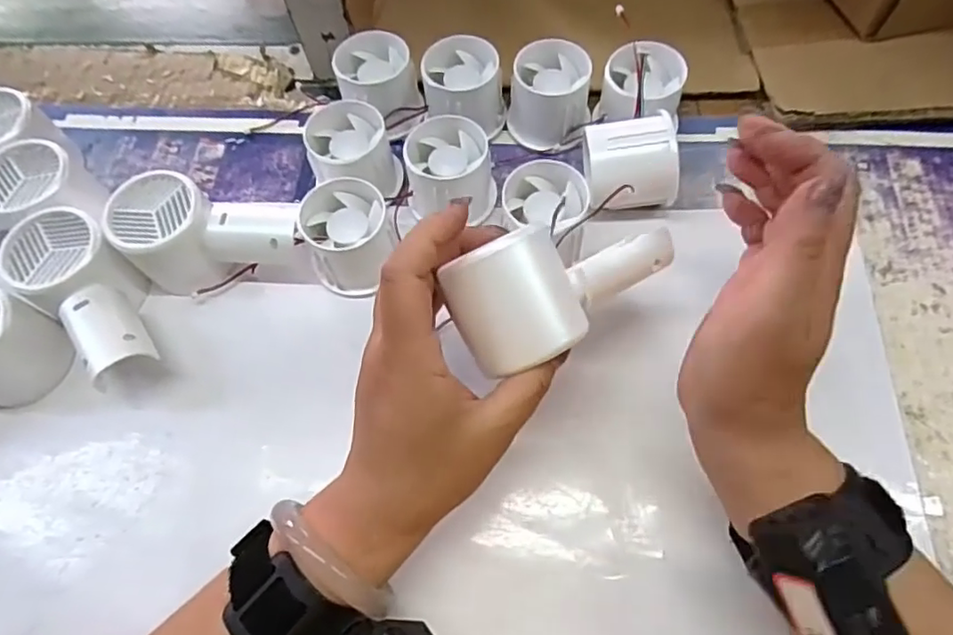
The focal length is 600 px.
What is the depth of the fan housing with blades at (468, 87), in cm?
41.0
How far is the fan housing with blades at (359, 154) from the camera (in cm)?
38.7
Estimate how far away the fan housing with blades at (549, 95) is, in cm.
40.9
